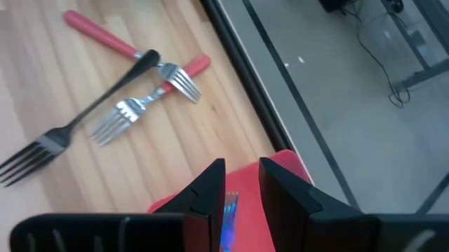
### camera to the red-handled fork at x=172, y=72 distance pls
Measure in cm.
I'd estimate 29.4 centimeters.

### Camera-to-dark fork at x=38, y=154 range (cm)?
Estimated at 22.5 centimeters.

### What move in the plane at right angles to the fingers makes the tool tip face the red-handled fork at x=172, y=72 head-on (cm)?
Approximately 7.7 centimeters left and 1.9 centimeters up.

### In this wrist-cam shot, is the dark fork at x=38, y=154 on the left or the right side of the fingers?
From what I can see, left.

